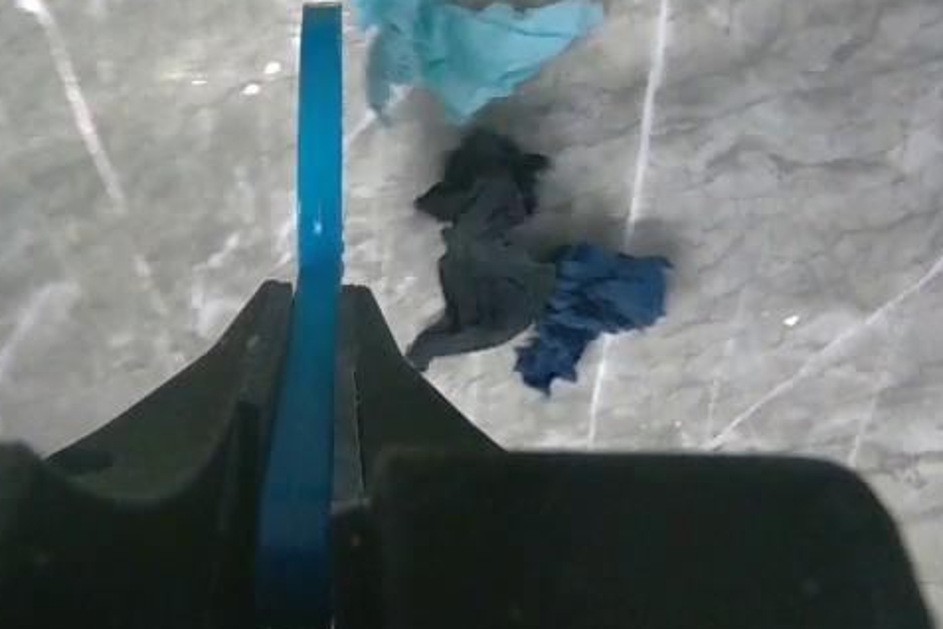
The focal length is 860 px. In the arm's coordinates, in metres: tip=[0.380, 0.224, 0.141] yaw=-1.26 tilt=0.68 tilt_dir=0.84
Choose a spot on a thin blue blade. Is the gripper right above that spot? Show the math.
Thin blue blade: at (289, 568)
Going straight down, the gripper lands at: (491, 142)
Offset right in the picture ≈ 0.025 m, ignoring height (the point only appears left of the landing spot because of the viewpoint)
Offset up in the picture ≈ -0.001 m
Picture right, in the arm's axes = (cos(yaw), sin(yaw)) = (cos(-1.26), sin(-1.26)) = (0.306, -0.952)
Picture up, in the arm's axes = (-sin(yaw), cos(yaw)) = (0.952, 0.306)
Move = offset right * picture right + offset up * picture up = 0.025 * (0.306, -0.952) + (-0.001) * (0.952, 0.306) = (0.007, -0.024) m
Target = tip + move = (0.380, 0.224) + (0.007, -0.024) = (0.387, 0.200) m
Length of the move = sqrt(0.007^2 + (-0.024)^2) = 0.025 m
Lined up (within 0.02 m)? 0.025 >= 0.02, so no
